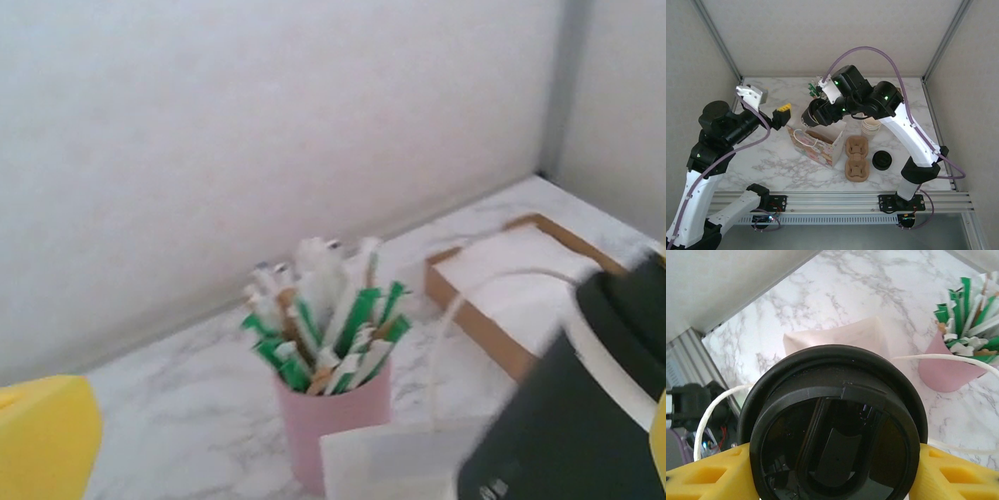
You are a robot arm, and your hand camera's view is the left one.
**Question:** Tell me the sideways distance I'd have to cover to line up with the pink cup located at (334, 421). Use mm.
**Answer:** 37 mm left

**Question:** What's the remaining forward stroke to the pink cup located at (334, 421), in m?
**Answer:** 0.259 m

